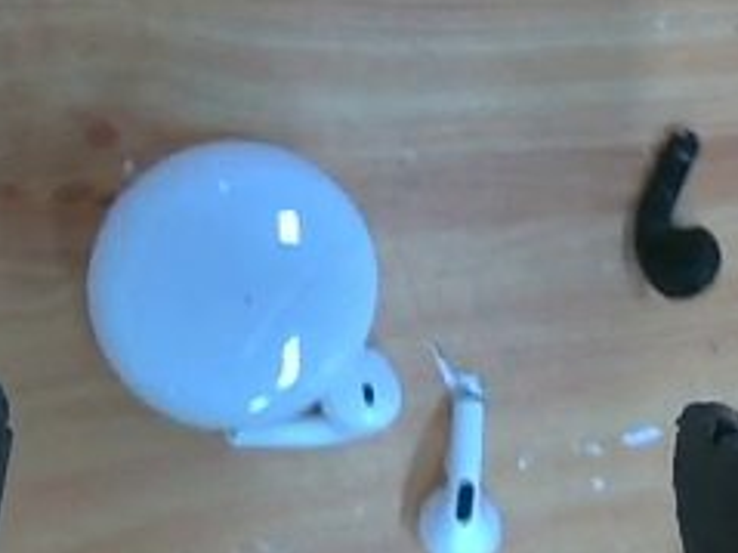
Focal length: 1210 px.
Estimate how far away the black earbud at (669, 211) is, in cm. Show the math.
True size ≈ 2.9 cm
Edges: (658, 153), (686, 299)
Size in the image = √((686 − 658)² + (299 − 153)²) = 149 px
Distance = focal length × true size / size in the image = 1210 × 2.9 / 149 = 23.6 cm
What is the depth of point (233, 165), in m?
0.199
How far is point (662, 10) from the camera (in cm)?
23.2
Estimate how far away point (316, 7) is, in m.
0.214
